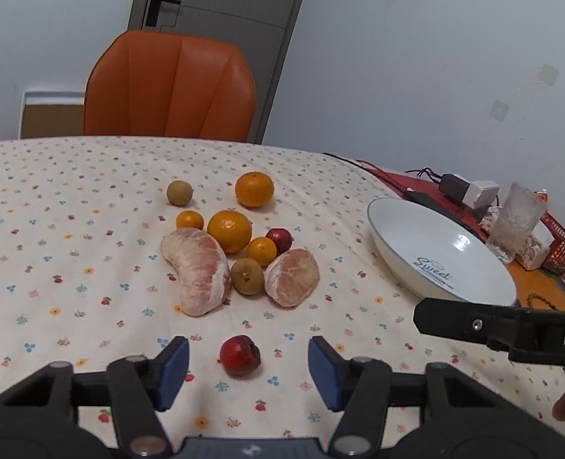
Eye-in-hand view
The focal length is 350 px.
the surface at (x=175, y=22) z distance from camera: 153.2 cm.
the orange chair seen at (x=171, y=84) distance from viewpoint: 93.6 cm.
range to the dark red fruit seen at (x=279, y=240): 31.4 cm.
